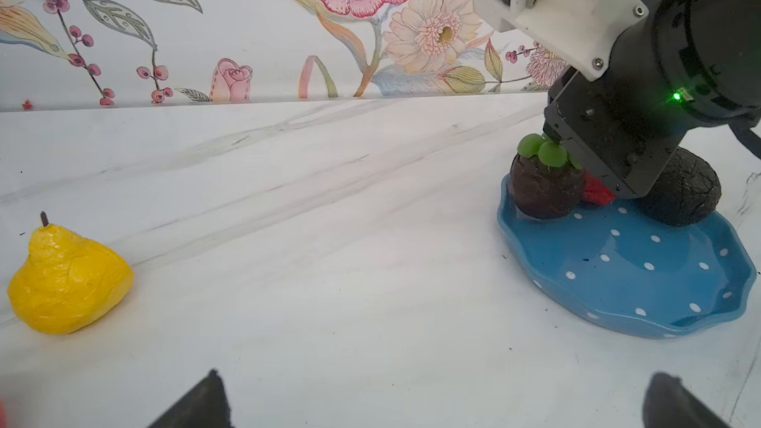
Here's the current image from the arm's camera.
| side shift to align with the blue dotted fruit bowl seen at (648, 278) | right 15.6 cm |
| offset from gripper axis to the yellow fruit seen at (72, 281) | left 20.7 cm and down 7.8 cm |
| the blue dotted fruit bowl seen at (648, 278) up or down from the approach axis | down |
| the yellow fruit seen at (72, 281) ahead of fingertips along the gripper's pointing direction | 12.3 cm |
